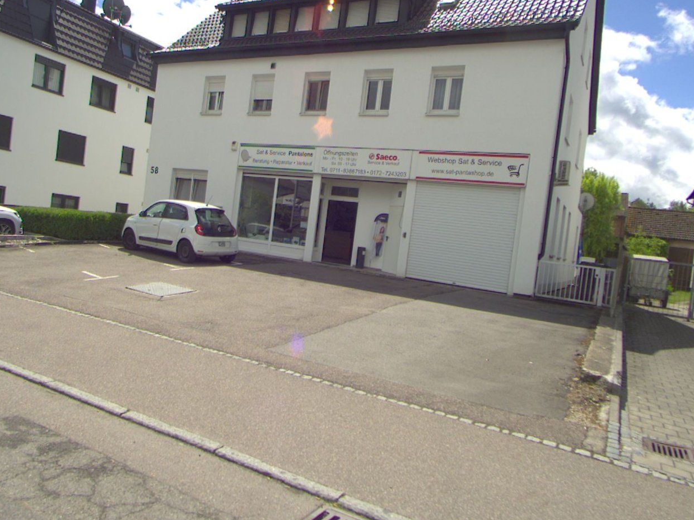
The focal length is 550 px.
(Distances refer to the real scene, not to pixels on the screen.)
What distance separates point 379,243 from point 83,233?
353 inches

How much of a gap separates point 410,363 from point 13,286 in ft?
22.9

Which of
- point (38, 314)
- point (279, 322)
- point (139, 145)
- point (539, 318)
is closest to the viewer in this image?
point (38, 314)

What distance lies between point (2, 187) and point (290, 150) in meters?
12.8

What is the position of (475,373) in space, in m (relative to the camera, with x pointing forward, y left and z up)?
(6.85, -1.52, -1.31)

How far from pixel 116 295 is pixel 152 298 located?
2.20ft

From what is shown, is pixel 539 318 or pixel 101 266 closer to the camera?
pixel 539 318

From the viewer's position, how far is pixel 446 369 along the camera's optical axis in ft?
22.6

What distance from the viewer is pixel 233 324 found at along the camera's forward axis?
803 centimetres

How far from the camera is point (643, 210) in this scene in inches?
1810

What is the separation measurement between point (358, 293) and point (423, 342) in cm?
410

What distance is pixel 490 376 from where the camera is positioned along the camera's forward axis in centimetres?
678

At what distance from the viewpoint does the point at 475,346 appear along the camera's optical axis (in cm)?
820

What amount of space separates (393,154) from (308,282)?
5532mm

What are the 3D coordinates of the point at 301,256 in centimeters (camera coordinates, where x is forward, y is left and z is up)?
(1802, 150, 11)

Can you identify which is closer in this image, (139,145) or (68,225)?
(68,225)

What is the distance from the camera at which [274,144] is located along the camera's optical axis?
18.3m

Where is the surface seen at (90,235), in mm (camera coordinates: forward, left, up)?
(15846, 7679, 692)

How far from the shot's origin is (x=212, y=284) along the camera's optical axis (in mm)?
11390

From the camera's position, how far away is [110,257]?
45.1 feet

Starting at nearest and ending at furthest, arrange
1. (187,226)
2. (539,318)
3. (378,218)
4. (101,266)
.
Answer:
1. (539,318)
2. (101,266)
3. (187,226)
4. (378,218)

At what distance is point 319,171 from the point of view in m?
17.6

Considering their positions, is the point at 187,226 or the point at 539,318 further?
the point at 187,226
